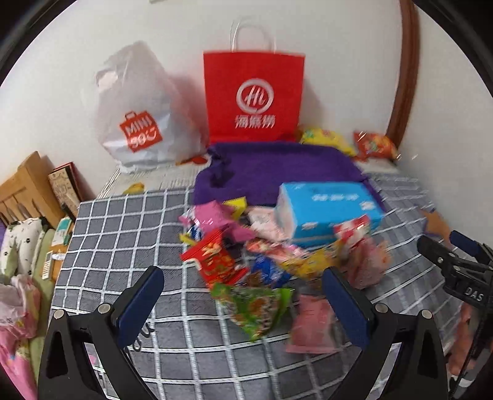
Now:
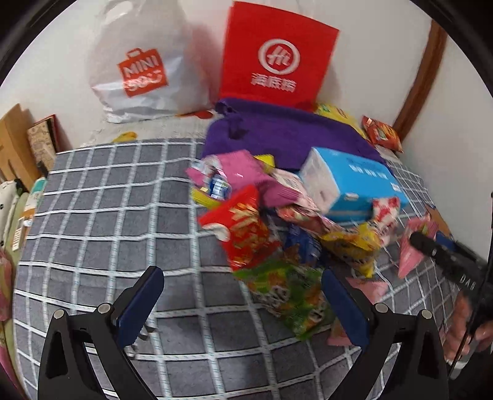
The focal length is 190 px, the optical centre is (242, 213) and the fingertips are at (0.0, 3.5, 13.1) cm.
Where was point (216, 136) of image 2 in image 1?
[201, 186]
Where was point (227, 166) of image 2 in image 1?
[200, 215]
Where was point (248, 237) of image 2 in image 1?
[215, 267]
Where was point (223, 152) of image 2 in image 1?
[201, 202]
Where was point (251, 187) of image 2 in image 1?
[216, 230]
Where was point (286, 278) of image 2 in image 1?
[230, 295]
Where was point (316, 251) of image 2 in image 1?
[277, 274]
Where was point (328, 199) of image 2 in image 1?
[291, 229]
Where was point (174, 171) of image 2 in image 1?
[171, 217]
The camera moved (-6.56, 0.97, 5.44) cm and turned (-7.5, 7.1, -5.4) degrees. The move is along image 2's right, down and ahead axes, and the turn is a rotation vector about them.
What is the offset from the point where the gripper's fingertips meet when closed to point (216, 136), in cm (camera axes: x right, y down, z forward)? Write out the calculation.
In image 1: (201, 186)
Lens distortion: small
Corrected for the turn = (201, 186) rotated by (7.5, -7.1, 5.4) degrees = (178, 153)
Shift in x = 178 - 216 = -38 px
Pixels from centre = 178 - 242 = -64 px
Depth = (focal length * move right - pixels from centre * move ahead) / shift = (190 * (-6.56) - (-64) * 5.44) / (-38) = (-1246.4 - (-348.16)) / (-38) = -898.24 / (-38) = 23.6 cm
Right of the camera ≈ -3.5 cm
Down from the camera ≈ -10.4 cm
Offset = (right, down, depth) - fingertips = (-3.5, -10.4, 23.6) - (0.0, 3.5, 13.1) = (-3.5, -13.9, 10.5) cm
Would closing now pinch that exact spot? no
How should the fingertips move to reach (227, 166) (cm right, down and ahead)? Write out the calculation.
In image 1: (200, 215)
Lens distortion: small
Corrected for the turn = (200, 215) rotated by (7.5, -7.1, 5.4) degrees = (175, 184)
Shift in x = 175 - 227 = -52 px
Pixels from centre = 175 - 242 = -67 px
Depth = (focal length * move right - pixels from centre * move ahead) / shift = (190 * (-6.56) - (-67) * 5.44) / (-52) = (-1246.4 - (-364.48)) / (-52) = -881.92 / (-52) = 17.0 cm
Right of the camera = (x - centre x) * depth / focal length = (227 - 242) * 17.0 / 190 = -1.3 cm
Down from the camera = (y - centre y) * depth / focal length = (166 - 213) * 17.0 / 190 = -4.2 cm
Offset = (right, down, depth) - fingertips = (-1.3, -4.2, 17.0) - (0.0, 3.5, 13.1) = (-1.3, -7.7, 3.9) cm
Would closing now pinch that exact spot? no
